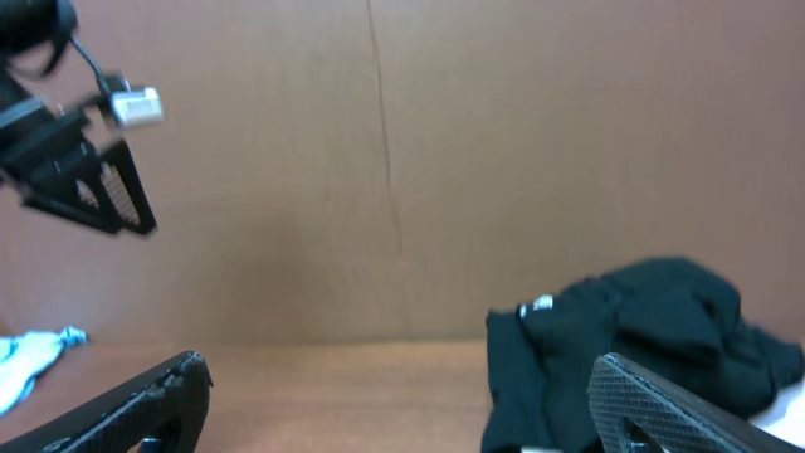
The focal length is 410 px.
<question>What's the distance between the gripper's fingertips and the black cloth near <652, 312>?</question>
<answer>Around 12.6 inches, I'd say.</answer>
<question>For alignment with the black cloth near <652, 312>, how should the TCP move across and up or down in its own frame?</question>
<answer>Go 8.2 inches to the right and 5.3 inches down.</answer>
